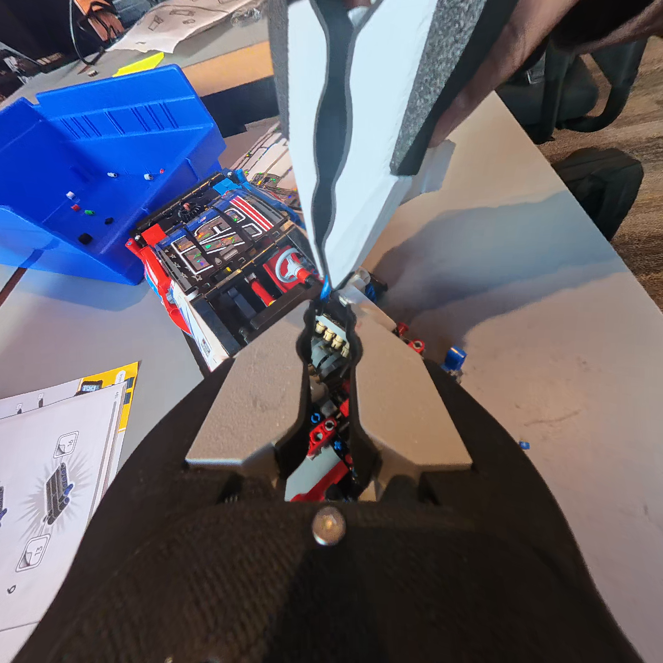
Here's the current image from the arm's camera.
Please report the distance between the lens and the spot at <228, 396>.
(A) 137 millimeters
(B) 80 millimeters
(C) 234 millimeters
B
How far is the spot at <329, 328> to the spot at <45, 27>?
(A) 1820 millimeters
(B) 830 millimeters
B
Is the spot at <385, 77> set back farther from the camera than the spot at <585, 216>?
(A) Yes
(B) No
B
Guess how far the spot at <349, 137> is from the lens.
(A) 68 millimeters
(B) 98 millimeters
B
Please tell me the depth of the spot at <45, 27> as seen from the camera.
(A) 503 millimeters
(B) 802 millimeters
A
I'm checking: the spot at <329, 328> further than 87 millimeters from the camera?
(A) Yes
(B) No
A
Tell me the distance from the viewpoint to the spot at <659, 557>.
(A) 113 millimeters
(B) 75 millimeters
A
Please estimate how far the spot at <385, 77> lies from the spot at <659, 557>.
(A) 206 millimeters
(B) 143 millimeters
A
